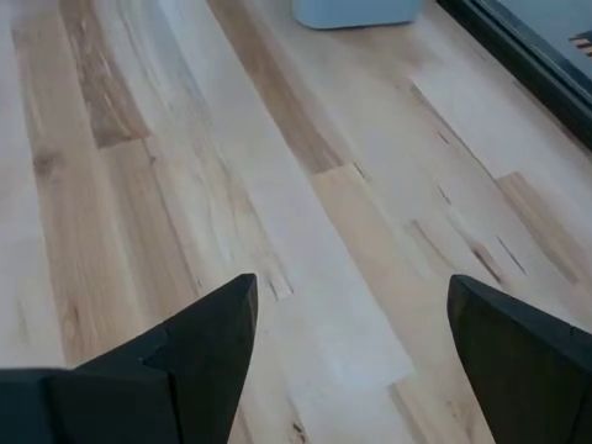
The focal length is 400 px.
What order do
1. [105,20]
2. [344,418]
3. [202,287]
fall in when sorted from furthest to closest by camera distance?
[105,20], [202,287], [344,418]

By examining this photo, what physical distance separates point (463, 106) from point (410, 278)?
176 mm

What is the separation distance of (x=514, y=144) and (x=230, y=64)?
10.04 inches

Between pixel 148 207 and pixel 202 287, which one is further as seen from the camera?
pixel 148 207

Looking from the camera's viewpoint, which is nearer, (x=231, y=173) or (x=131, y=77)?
(x=231, y=173)

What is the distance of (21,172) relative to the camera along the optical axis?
29.5 centimetres

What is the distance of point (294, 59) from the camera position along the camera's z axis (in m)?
0.370

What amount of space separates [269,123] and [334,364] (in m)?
0.195

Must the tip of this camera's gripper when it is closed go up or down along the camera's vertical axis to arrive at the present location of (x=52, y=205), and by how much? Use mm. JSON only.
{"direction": "up", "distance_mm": 31}

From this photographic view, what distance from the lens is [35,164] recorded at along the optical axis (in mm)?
299

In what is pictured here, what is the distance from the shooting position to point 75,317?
0.238 metres

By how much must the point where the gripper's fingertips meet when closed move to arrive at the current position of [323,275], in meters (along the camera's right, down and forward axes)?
(0.001, 0.015, 0.146)

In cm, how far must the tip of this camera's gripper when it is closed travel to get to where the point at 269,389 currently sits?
13.3

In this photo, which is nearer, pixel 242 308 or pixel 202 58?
pixel 242 308

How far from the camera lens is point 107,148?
1.014 ft

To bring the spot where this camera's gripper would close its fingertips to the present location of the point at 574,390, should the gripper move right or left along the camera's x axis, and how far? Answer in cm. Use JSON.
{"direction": "right", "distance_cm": 2.6}

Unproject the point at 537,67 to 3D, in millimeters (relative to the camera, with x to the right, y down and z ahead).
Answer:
(216, -139, 344)

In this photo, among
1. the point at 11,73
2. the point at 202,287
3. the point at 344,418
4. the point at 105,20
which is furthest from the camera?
the point at 105,20

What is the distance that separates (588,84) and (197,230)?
0.356 m

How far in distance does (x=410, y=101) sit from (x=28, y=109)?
12.27 inches

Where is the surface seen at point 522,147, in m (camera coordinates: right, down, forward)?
(0.184, -0.061, 0.313)

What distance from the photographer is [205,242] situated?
0.877 feet

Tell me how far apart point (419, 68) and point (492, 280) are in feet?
0.705

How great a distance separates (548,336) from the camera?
67 mm

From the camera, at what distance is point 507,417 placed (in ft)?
0.251

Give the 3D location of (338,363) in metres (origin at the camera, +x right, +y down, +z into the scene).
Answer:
(0.024, 0.080, 0.223)

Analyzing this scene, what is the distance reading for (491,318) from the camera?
81 mm
